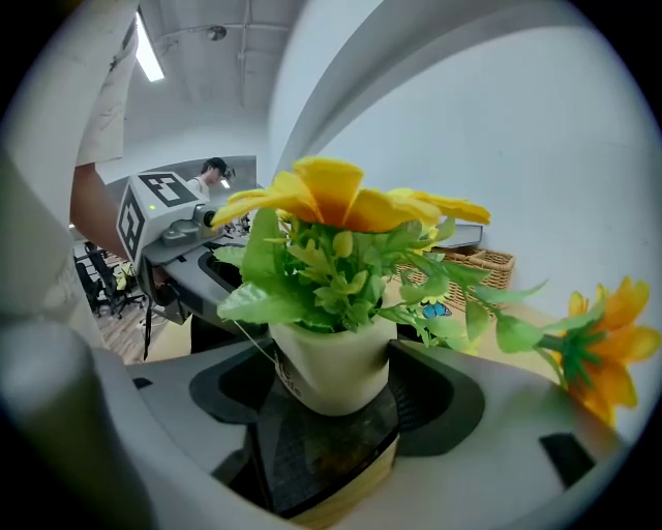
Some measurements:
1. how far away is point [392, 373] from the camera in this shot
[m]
0.073
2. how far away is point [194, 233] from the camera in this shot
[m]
0.136
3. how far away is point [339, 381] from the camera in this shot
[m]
0.071
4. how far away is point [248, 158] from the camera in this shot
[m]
2.354
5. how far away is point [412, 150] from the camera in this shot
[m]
0.364
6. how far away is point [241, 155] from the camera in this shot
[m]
2.178
